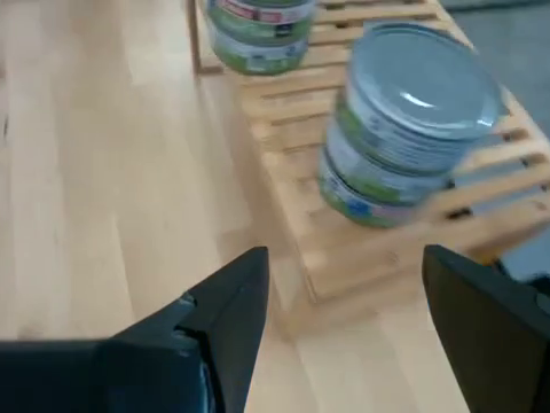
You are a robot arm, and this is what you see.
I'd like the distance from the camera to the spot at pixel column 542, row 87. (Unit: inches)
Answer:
around 77.3 inches
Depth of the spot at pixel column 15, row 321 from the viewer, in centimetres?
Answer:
around 36.8 centimetres
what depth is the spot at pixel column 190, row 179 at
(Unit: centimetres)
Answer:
around 46.5 centimetres
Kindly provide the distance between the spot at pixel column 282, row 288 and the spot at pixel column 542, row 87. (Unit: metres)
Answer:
around 2.278 metres
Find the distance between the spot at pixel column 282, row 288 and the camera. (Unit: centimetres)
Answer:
around 41.2 centimetres
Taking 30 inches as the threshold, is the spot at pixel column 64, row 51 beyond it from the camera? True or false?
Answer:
false
